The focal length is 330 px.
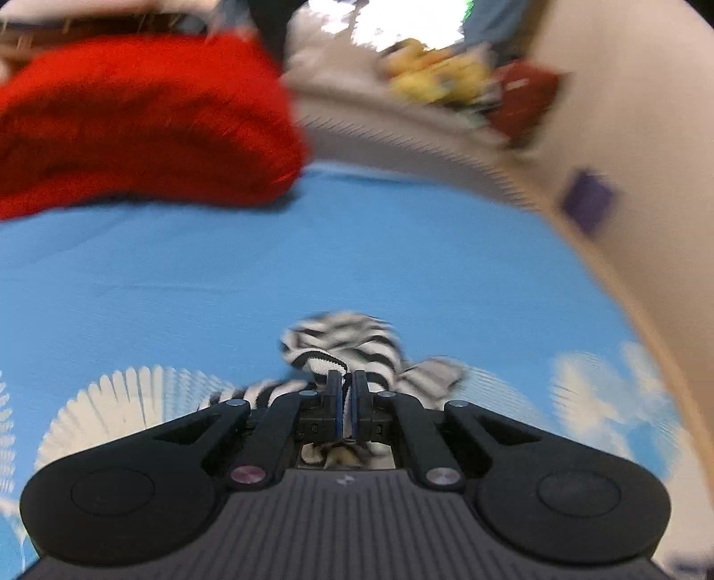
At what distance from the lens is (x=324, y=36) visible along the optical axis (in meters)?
0.743

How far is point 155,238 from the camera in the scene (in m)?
0.373

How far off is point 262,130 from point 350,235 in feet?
0.671

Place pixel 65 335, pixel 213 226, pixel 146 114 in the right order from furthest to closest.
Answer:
1. pixel 213 226
2. pixel 146 114
3. pixel 65 335

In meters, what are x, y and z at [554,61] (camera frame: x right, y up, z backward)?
(0.807, 0.935, -0.868)

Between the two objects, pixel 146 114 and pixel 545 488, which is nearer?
pixel 545 488

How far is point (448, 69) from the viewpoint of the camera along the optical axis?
2.879 feet

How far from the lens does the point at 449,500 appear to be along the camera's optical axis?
0.169 ft

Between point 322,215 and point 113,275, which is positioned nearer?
point 113,275

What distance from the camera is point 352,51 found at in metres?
1.106

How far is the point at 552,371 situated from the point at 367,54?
4.477 feet

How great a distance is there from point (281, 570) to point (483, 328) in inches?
17.58

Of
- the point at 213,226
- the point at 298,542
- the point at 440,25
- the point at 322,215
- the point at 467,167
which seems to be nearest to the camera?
the point at 298,542

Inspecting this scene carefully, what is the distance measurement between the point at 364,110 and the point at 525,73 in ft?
2.218

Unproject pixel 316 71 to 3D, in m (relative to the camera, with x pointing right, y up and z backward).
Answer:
(-0.097, 0.642, -0.780)

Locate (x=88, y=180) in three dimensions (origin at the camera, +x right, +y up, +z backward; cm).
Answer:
(-37.1, 16.7, -33.8)

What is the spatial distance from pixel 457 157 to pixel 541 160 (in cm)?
39.6

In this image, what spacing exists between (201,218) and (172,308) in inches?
6.64

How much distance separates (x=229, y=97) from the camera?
1.064ft

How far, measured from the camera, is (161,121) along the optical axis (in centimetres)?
31.0

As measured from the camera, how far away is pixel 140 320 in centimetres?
29.0

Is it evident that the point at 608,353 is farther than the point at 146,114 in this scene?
Yes

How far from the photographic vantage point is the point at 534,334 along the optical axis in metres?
0.464
